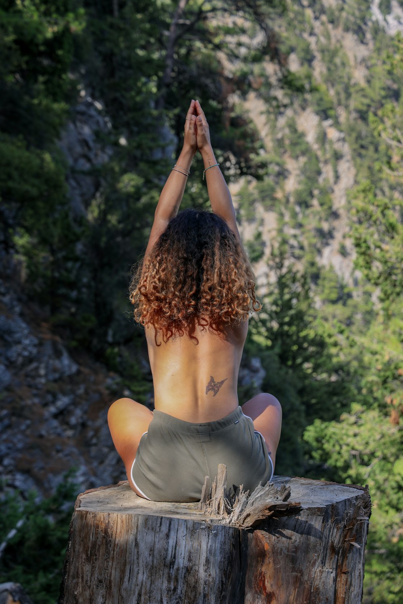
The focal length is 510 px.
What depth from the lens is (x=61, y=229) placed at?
8594 mm

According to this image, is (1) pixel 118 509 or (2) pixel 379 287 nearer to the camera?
(1) pixel 118 509

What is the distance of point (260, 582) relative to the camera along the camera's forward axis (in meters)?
1.77

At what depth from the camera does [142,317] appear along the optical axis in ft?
6.85

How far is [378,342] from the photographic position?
29.2 feet

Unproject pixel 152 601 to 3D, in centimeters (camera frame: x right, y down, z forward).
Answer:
(-16, 98, 167)

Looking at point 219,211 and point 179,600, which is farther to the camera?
point 219,211

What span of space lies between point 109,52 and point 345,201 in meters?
68.5

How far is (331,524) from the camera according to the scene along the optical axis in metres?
1.87

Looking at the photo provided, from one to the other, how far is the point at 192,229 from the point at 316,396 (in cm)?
1538

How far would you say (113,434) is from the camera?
2205 mm

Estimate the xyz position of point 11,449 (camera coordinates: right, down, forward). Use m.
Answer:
(-2.27, 1.76, 6.12)

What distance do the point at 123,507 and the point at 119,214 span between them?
7.71 m

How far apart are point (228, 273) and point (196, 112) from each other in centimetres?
97

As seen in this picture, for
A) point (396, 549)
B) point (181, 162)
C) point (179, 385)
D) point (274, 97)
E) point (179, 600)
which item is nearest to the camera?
point (179, 600)

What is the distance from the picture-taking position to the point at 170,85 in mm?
11844

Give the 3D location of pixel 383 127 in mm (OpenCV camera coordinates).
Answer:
(2946, -2835, 8312)

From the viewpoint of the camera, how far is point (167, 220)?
2262 millimetres

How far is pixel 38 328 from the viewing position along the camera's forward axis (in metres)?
8.23

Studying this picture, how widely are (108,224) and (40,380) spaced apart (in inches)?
123

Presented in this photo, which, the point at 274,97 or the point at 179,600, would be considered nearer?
the point at 179,600

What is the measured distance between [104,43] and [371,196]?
856 centimetres

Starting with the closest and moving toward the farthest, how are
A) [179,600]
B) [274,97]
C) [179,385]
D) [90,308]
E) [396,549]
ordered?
[179,600]
[179,385]
[396,549]
[90,308]
[274,97]
